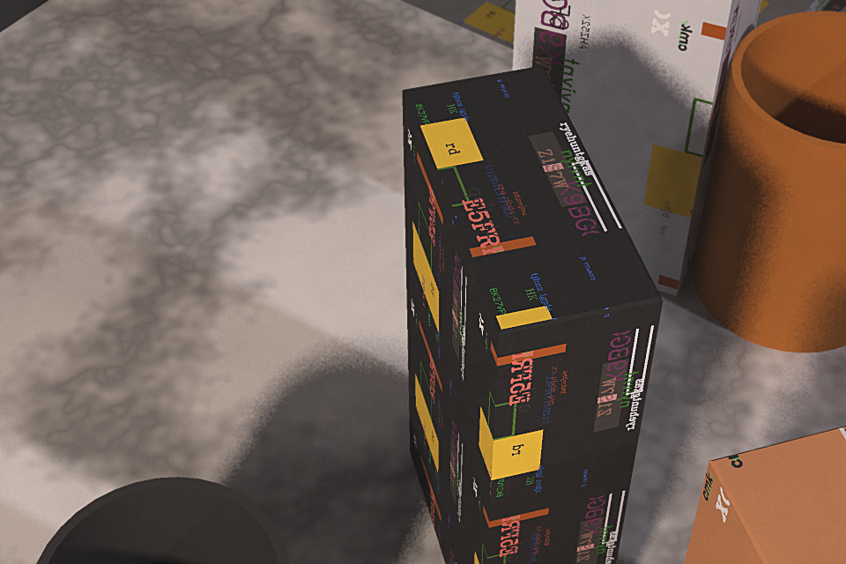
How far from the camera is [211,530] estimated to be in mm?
406

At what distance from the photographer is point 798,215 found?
482 mm

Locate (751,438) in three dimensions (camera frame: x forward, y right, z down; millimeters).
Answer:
(504, 117, 56)

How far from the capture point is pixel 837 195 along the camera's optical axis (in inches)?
18.53

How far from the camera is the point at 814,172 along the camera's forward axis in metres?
0.466

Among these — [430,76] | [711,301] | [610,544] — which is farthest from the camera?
[430,76]

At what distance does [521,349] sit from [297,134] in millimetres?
311

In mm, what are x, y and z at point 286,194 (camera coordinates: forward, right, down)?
(591, -57, -37)

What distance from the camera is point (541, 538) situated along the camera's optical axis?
15.35 inches

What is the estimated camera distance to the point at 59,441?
1.656 ft

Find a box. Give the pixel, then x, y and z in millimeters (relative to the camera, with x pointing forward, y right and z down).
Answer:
[519,326], at (321, 22, 10)

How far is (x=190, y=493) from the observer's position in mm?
393

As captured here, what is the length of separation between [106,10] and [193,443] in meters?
0.266

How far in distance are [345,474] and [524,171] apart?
0.579 ft

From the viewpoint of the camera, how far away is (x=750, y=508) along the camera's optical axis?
1.025 ft

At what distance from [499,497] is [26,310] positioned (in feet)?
0.830

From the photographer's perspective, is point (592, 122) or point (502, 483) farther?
point (592, 122)

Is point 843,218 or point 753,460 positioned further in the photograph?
point 843,218
